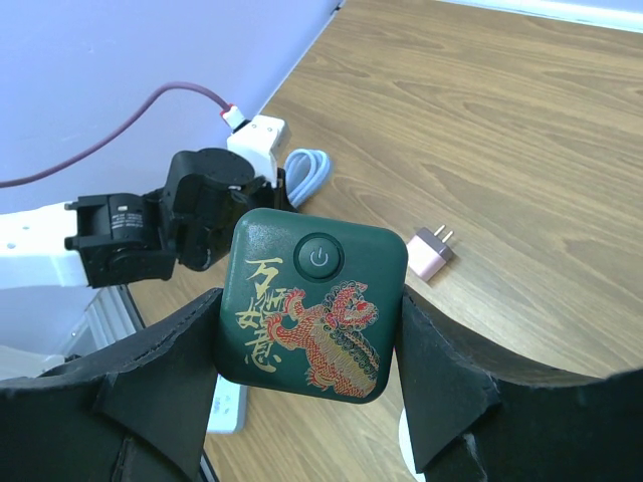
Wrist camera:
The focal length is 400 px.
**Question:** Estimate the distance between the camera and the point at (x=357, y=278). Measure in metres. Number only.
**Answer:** 0.124

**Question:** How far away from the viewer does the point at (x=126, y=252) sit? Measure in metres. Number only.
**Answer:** 0.343

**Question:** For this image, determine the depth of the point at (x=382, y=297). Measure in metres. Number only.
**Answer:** 0.124

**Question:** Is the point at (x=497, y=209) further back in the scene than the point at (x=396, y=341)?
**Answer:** Yes.

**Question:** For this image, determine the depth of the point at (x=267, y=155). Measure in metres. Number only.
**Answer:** 0.418

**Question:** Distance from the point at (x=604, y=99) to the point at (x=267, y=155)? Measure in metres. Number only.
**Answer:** 0.358

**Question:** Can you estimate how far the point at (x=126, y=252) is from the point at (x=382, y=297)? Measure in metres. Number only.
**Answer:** 0.290

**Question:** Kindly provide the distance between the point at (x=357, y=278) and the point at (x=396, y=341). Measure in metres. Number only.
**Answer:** 0.031

